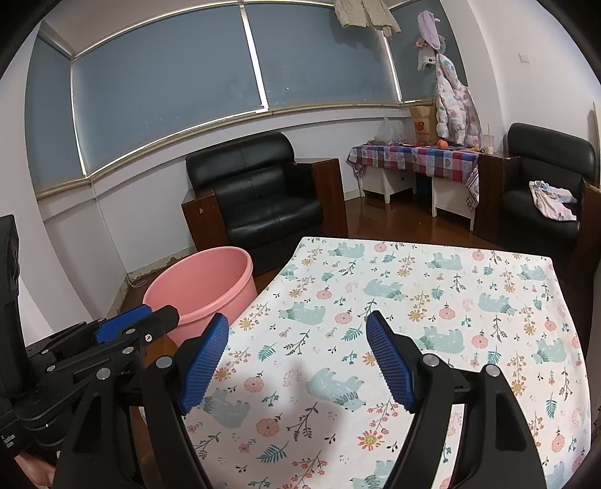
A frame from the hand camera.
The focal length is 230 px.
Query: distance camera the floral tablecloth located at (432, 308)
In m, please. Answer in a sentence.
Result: Judging by eye, the floral tablecloth located at (432, 308) is 0.27 metres from the camera.
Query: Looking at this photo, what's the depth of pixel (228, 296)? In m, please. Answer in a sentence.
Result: The depth at pixel (228, 296) is 0.32 metres.
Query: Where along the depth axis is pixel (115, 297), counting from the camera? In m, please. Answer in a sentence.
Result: The depth of pixel (115, 297) is 1.32 metres.
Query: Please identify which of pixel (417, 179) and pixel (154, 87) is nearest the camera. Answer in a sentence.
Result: Between pixel (154, 87) and pixel (417, 179), the nearer to the camera turns out to be pixel (154, 87).
